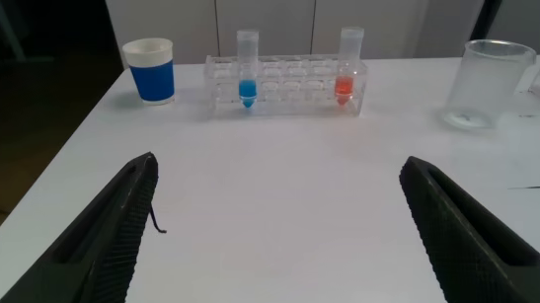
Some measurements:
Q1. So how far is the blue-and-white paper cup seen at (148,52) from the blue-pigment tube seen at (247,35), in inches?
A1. 5.9 inches.

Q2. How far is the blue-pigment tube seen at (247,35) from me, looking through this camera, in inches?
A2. 18.0 inches.

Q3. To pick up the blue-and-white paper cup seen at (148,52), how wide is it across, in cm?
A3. 6.3 centimetres.

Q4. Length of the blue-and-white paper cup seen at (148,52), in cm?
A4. 10.7 centimetres.

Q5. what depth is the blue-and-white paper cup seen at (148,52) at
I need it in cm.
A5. 47.4 centimetres.

